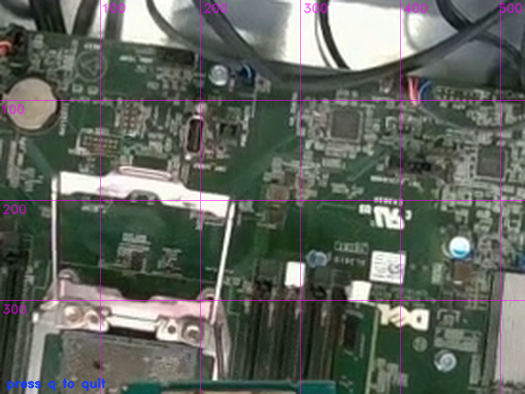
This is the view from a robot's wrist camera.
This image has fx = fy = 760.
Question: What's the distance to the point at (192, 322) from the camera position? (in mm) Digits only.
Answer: 284

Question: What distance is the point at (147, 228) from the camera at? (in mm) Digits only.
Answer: 292

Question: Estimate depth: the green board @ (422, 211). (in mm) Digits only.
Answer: 301

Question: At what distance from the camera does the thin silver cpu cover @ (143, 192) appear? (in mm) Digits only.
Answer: 293

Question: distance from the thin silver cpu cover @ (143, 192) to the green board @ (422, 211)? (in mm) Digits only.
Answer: 108

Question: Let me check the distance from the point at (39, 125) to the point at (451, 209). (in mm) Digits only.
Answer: 163

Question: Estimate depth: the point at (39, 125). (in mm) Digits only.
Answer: 286

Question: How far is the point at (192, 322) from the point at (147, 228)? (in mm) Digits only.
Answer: 40

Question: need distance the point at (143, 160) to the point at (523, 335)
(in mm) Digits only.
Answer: 157

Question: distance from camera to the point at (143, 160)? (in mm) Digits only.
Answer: 294

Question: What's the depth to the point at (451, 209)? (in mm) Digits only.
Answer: 302

